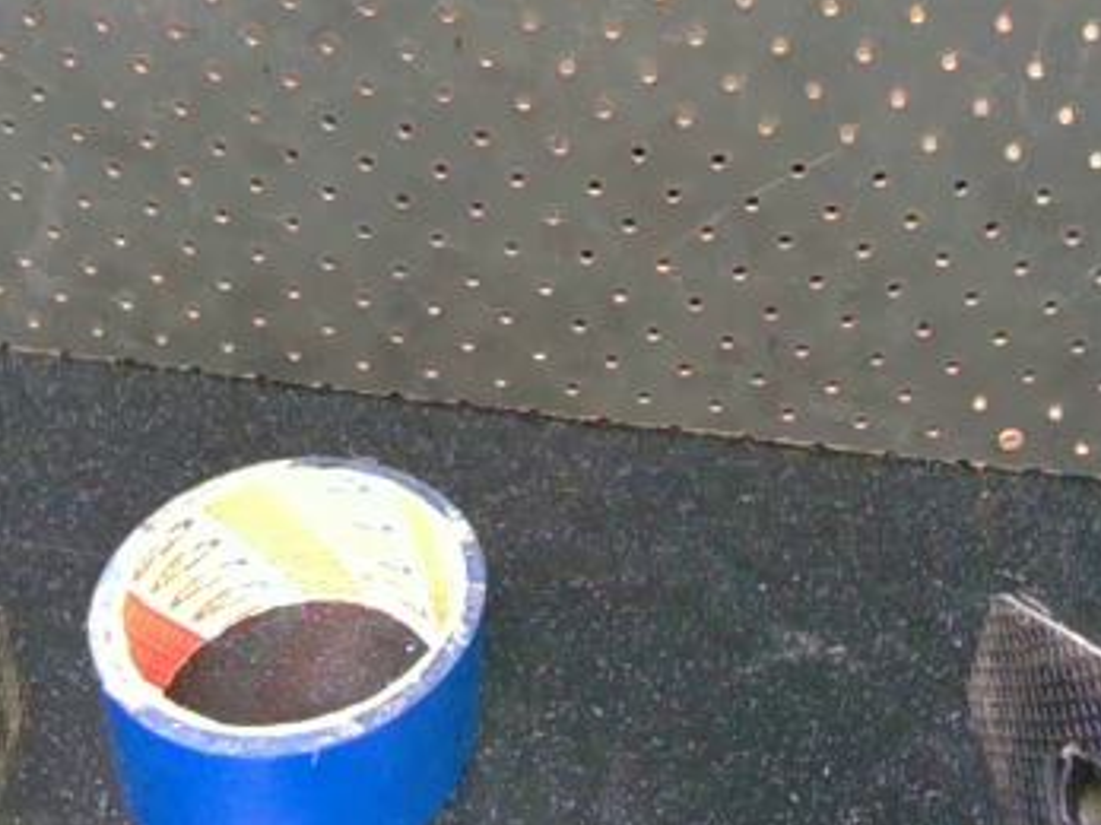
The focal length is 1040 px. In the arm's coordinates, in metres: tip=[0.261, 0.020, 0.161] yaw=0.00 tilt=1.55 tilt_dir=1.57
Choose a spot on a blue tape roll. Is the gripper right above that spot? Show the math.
Blue tape roll: at (325, 785)
Spot straight below the gripper: below the picture
Offset right in the picture ~ -0.030 m
Offset up in the picture ~ 0.064 m
Picture right, in the arm's axes = (cos(yaw), sin(yaw)) = (cos(0.00), sin(0.00)) = (1.000, 0.000)
Picture up, in the arm's axes = (-sin(yaw), cos(yaw)) = (0.000, 1.000)
Move = offset right * picture right + offset up * picture up = -0.030 * (1.000, 0.000) + 0.064 * (0.000, 1.000) = (-0.030, 0.064) m
Goal = tip + move = (0.261, 0.020) + (-0.030, 0.064) = (0.231, 0.084) m
Distance to move = sqrt((-0.030)**2 + 0.064**2) = 0.071 m
Lined up (within 0.02 m)? 0.071 >= 0.02, so no
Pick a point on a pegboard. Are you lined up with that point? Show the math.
Pegboard: at (874, 93)
Spot straight below the gripper: below the picture
Offset right in the picture ~ 0.111 m
Offset up in the picture ~ 0.237 m
Picture right, in the arm's axes = (cos(yaw), sin(yaw)) = (cos(0.00), sin(0.00)) = (1.000, 0.000)
Picture up, in the arm's axes = (-sin(yaw), cos(yaw)) = (0.000, 1.000)
Move = offset right * picture right + offset up * picture up = 0.111 * (1.000, 0.000) + 0.237 * (0.000, 1.000) = (0.111, 0.237) m
Goal = tip + move = (0.261, 0.020) + (0.111, 0.237) = (0.372, 0.257) m
Distance to move = sqrt(0.111**2 + 0.237**2) = 0.262 m
Lined up (within 0.02 m)? 0.262 >= 0.02, so no
